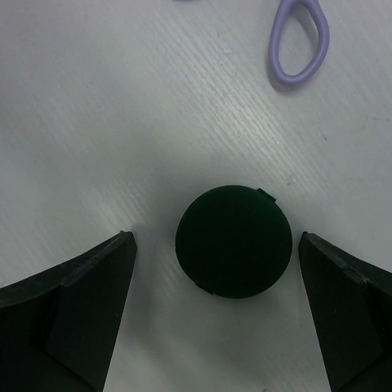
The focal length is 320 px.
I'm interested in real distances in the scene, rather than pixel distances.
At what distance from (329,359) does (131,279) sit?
3.60 inches

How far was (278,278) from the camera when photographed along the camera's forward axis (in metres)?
0.14

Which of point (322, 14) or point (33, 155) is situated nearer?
point (322, 14)

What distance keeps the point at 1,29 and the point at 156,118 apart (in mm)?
83

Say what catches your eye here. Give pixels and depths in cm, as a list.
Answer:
- dark green round disc [235, 241]: 14.2 cm

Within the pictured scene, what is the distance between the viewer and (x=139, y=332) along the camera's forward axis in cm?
15.7

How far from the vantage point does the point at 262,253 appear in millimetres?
141

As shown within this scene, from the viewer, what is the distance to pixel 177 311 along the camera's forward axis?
0.506 feet

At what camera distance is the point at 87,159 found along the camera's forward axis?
0.15 m

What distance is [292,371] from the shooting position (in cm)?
15.1

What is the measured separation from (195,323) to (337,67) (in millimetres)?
135

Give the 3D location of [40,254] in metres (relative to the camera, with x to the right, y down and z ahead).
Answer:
(-0.075, 0.028, 0.159)

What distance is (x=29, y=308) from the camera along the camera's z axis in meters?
0.07

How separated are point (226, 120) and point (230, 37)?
0.04 m

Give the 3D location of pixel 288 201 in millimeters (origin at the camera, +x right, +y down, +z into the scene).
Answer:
(42, 2, 145)

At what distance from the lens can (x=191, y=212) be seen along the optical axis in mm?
144
